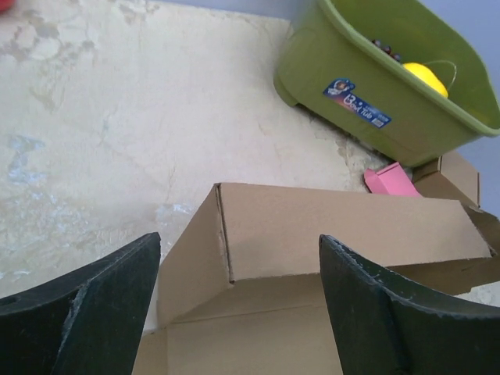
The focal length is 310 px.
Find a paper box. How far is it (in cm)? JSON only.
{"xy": [448, 177], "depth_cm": 55.5}
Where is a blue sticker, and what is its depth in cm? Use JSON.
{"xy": [339, 90], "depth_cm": 46.2}
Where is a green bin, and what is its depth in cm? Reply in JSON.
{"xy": [386, 107], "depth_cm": 46.4}
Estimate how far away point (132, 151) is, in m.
0.361
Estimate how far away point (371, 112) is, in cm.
48.1
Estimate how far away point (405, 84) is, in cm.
42.1
